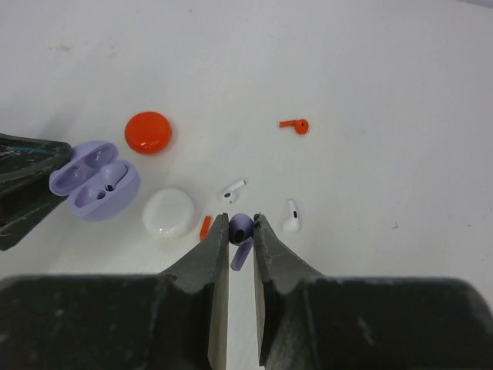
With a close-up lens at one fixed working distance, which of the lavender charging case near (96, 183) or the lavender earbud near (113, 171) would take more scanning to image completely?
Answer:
the lavender charging case
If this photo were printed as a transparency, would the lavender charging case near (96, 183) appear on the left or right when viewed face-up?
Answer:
left
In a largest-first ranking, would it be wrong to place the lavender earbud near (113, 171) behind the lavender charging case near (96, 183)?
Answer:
no
